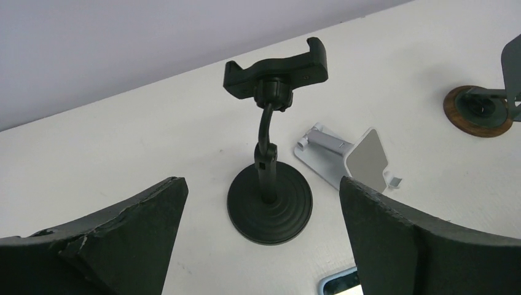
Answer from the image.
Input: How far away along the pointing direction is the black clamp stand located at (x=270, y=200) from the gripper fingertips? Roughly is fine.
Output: About 0.08 m, forward only.
